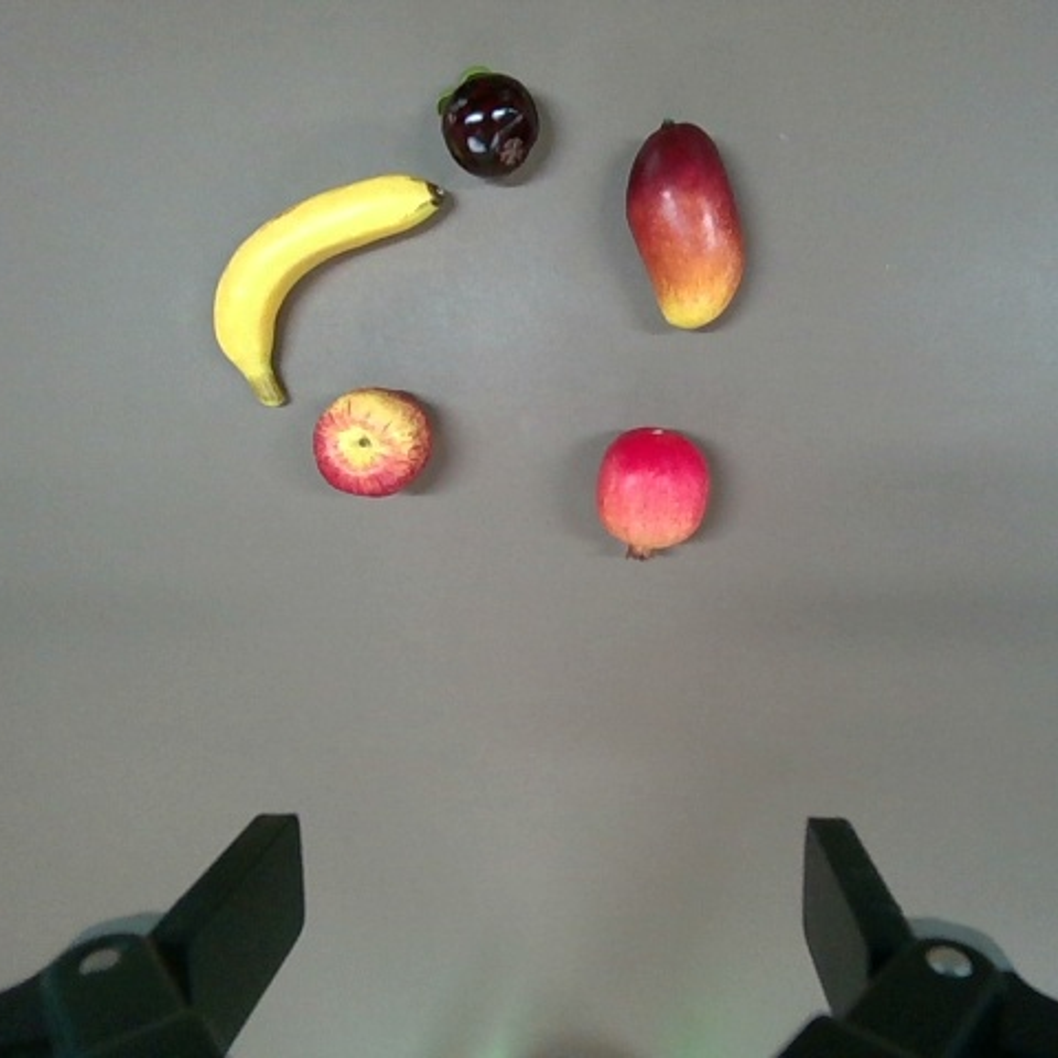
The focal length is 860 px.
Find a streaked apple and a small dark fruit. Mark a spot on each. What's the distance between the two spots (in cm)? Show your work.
Streaked apple: pixel (371, 430), depth ≈ 54.6 cm
Small dark fruit: pixel (490, 115), depth ≈ 51.7 cm
Difference in the image plane ≈ 20.5 cm
Depth difference = 54.6 - 51.7 = 2.9 cm
Total distance = √(difference in the image plane² + depth difference²) = √(20.5² + 2.9²) = 20.7 cm
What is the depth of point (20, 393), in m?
0.622
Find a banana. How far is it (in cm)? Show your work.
Pixel: (347, 219)
Edges: (232, 362), (378, 177)
Size in the image = √((378 - 232)² + (362 - 177)²) = 236 px
Real size ≈ 15.8 cm
Distance = focal length × real size / size in the image = 860 × 15.8 / 236 = 57.6 cm
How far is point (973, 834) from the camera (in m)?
0.637
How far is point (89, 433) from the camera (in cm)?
62.4
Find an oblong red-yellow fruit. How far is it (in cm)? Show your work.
Pixel: (679, 203)
Edges: (657, 131), (714, 319)
Size in the image = √((714 - 657)² + (319 - 131)²) = 196 px
Real size ≈ 11.7 cm
Distance = focal length × real size / size in the image = 860 × 11.7 / 196 = 51.3 cm
